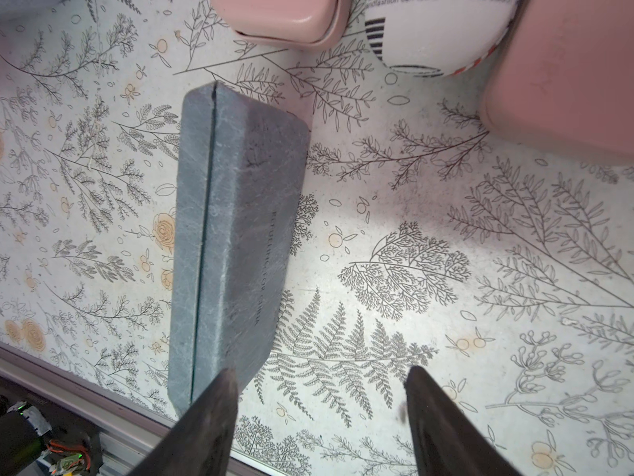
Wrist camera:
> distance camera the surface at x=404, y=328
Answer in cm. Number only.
17.4
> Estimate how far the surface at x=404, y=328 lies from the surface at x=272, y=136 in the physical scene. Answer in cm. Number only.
13.6
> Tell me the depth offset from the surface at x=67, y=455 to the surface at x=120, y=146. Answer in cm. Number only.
-9.6
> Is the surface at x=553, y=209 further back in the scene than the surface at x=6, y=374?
Nope.
